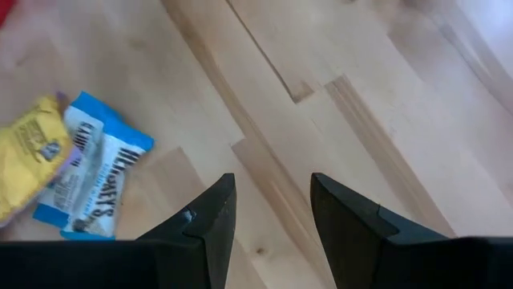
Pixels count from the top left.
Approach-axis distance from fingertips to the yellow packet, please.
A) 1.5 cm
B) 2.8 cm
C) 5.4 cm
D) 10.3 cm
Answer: C
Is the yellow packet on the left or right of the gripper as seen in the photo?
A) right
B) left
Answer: B
